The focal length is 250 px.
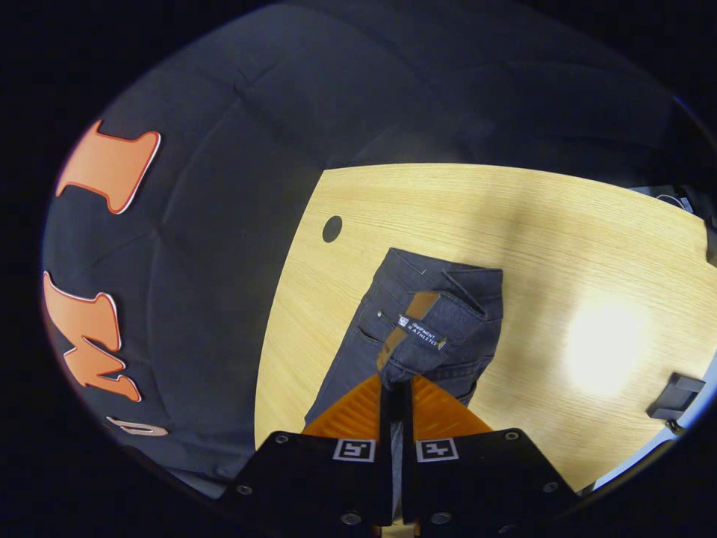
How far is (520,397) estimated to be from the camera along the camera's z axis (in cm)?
15.6

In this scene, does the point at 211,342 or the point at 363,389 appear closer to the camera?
the point at 363,389

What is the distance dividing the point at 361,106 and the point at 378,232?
339 millimetres

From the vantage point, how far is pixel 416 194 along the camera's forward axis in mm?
308

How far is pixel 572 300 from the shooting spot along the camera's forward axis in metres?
0.149

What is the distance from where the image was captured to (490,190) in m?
0.233

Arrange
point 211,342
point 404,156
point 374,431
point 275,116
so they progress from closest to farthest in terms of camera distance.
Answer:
point 374,431
point 275,116
point 211,342
point 404,156

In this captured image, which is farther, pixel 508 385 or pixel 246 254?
pixel 246 254

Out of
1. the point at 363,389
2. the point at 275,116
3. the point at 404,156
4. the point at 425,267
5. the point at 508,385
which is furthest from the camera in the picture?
the point at 404,156

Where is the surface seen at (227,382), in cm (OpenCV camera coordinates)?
(-35.2, 32.3, 48.3)

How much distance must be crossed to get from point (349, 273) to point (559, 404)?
13.07 inches

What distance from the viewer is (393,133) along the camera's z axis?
48.4cm

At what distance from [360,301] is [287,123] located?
16.46 inches

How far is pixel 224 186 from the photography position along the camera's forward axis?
369mm

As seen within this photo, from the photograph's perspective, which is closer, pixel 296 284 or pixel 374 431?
pixel 374 431

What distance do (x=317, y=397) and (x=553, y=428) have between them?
1.125 feet

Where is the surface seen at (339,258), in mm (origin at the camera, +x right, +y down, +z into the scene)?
(-31, -20, 383)

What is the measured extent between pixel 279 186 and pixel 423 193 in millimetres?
302

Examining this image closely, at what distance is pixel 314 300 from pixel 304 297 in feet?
0.112

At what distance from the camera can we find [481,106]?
400 mm

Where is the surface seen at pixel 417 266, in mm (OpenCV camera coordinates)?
(69, -4, 273)

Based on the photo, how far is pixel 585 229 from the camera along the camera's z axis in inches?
5.85

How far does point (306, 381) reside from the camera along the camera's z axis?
1.237ft
